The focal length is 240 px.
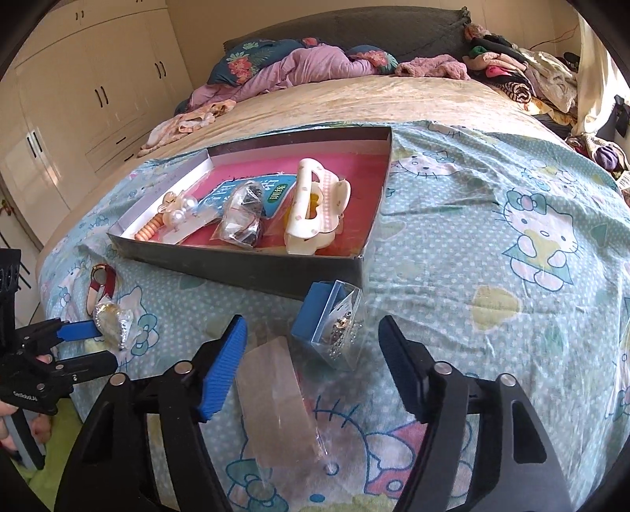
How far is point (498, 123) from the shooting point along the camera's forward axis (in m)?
0.35

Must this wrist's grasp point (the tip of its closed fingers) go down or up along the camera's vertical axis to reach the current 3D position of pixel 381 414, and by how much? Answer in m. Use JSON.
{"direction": "down", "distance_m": 0.040}

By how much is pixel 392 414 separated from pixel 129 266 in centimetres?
28.5

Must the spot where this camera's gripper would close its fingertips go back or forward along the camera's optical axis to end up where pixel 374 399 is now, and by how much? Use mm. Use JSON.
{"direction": "back", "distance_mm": 26}

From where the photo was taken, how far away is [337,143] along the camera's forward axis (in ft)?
0.94

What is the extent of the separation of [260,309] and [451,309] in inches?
4.76

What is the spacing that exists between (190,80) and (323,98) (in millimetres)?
2634

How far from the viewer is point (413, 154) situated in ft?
0.86

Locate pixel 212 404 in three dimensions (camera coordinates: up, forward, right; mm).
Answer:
(-48, 65, -33)

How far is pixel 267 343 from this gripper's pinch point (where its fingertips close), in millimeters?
29

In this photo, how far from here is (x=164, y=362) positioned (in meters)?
0.14

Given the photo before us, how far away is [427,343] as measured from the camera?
112mm

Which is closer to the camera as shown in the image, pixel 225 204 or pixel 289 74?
pixel 225 204

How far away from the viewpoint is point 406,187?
0.703ft

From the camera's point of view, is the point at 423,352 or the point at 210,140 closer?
the point at 423,352

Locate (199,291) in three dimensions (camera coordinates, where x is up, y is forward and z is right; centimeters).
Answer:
(-2.6, 17.7, -9.1)

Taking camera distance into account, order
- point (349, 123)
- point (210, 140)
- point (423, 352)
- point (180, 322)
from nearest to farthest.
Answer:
point (423, 352)
point (180, 322)
point (349, 123)
point (210, 140)

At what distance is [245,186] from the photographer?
0.20 m

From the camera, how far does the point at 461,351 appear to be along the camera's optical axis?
10.4 centimetres

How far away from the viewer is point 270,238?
0.639 ft

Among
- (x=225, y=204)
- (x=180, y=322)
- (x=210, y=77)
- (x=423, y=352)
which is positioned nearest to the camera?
(x=423, y=352)

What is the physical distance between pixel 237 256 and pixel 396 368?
0.338 ft

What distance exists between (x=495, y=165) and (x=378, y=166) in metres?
0.15

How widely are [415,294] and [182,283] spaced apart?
7.12 inches

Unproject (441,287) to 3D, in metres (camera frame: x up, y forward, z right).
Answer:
(-0.017, 0.131, 0.078)

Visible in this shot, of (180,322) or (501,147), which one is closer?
(180,322)

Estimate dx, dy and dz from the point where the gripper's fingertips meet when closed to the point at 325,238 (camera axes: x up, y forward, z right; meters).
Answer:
(0.049, 0.023, 0.007)
